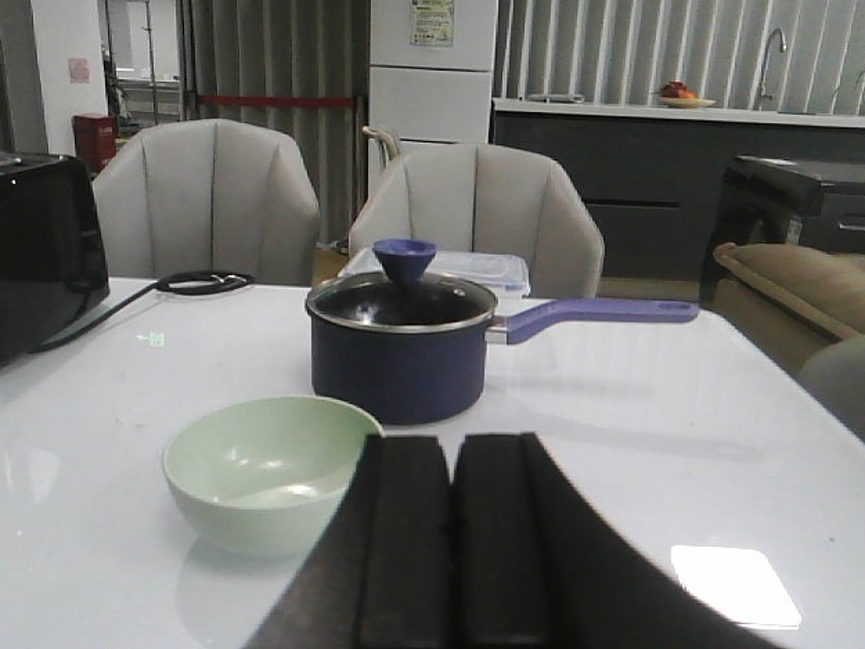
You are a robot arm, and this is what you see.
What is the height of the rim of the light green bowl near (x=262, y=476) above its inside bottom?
about 2.2 inches

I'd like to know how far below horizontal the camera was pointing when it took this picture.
about 20 degrees

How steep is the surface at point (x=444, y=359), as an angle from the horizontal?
about 86 degrees

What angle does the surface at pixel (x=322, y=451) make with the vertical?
about 20 degrees

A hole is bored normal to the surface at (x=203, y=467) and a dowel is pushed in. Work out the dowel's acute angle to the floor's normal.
about 73 degrees

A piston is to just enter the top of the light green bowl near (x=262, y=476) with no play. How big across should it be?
about 5.1 inches

